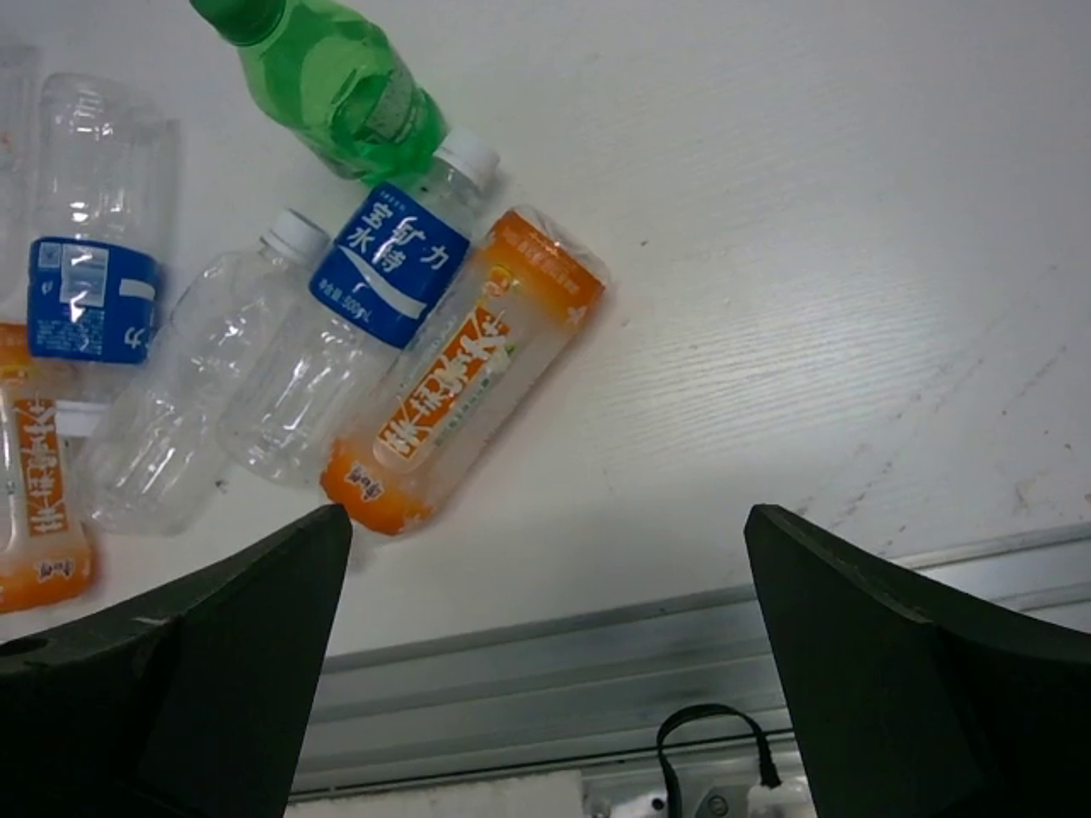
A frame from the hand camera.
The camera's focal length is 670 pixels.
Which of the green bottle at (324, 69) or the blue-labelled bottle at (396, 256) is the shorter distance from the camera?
green bottle
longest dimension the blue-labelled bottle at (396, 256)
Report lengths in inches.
9.1
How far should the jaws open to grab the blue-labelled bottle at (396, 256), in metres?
0.057
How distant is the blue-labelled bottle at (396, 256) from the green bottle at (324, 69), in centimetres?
8.6
